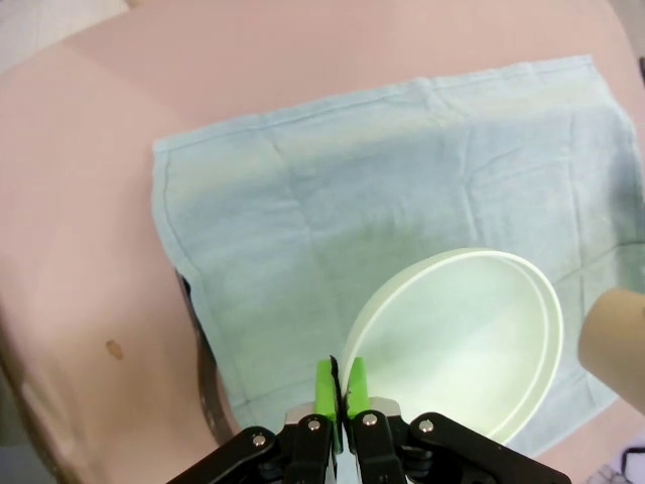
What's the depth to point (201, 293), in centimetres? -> Approximately 21.4cm.
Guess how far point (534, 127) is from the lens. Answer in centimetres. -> Somewhere near 26.9cm.
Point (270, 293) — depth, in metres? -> That's 0.225m.
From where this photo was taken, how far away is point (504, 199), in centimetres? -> That's 26.9cm.
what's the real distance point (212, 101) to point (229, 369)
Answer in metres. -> Looks like 0.173m.
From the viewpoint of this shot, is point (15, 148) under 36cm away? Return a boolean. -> True
